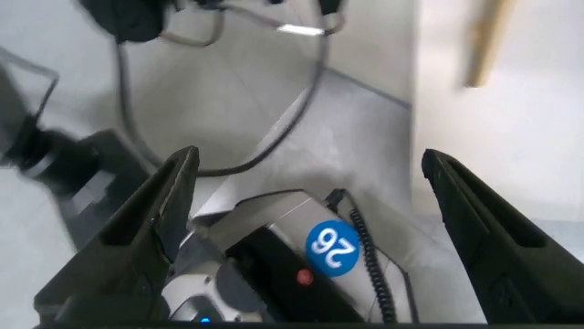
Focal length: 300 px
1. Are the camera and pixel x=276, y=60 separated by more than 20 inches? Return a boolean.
True
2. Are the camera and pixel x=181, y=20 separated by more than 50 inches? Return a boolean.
False
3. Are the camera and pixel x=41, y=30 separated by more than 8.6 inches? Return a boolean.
True
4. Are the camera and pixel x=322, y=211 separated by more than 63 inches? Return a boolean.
False
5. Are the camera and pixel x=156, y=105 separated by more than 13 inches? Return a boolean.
True
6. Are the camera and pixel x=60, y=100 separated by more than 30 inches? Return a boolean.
False
